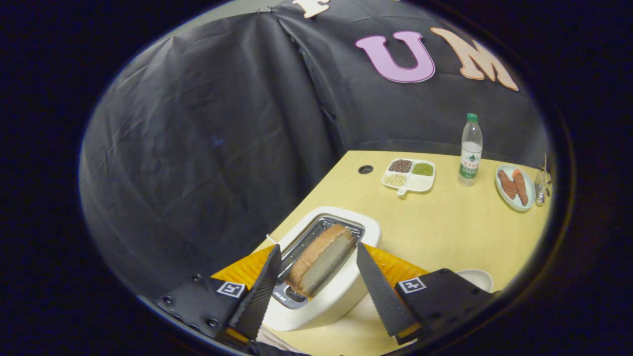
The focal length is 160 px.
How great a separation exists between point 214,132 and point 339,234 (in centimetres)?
63.6

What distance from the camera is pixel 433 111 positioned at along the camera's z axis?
0.52 meters

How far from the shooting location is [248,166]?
650 millimetres

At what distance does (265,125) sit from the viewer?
66.9 centimetres

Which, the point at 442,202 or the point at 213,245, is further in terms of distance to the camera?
the point at 213,245

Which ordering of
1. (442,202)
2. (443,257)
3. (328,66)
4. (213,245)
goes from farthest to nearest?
(328,66)
(213,245)
(442,202)
(443,257)

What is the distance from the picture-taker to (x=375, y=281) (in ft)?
0.28

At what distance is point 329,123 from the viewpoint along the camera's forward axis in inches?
34.20

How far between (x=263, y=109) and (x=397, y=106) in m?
0.62

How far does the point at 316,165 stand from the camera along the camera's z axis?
88.4cm

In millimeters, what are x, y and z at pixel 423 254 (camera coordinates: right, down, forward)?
(214, 169, 258)

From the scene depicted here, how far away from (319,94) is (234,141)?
545 mm

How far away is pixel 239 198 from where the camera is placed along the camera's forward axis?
636 mm

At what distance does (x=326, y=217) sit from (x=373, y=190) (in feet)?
1.02

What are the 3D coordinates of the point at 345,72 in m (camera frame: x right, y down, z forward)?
(0.125, -0.641, 0.620)

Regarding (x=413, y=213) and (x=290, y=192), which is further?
(x=290, y=192)

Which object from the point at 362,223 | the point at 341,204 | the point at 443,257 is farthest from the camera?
the point at 341,204

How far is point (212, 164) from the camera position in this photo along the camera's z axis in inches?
20.80

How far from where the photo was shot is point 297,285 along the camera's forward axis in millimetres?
118

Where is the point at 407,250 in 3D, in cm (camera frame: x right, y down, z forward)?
(18.5, 16.3, 28.4)

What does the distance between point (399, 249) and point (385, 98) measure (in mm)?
721

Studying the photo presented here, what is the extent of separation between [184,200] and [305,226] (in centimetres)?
55.4

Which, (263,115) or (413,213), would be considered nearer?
(413,213)
